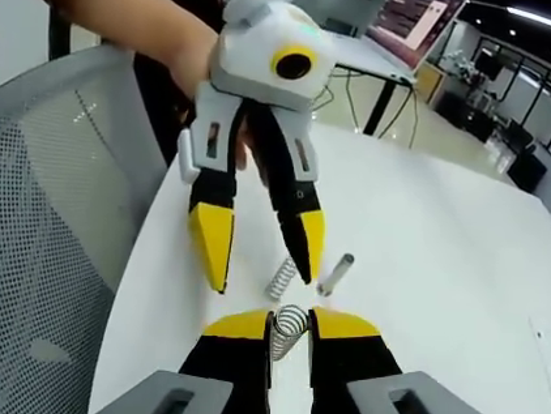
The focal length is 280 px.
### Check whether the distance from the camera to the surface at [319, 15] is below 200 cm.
No

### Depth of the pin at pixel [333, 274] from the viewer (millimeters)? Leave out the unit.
245

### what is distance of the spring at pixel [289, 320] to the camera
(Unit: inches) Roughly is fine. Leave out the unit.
5

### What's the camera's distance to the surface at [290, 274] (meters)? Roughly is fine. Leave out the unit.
0.27

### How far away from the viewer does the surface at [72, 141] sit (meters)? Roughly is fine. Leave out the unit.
0.20

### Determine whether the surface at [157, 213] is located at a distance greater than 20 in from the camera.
No

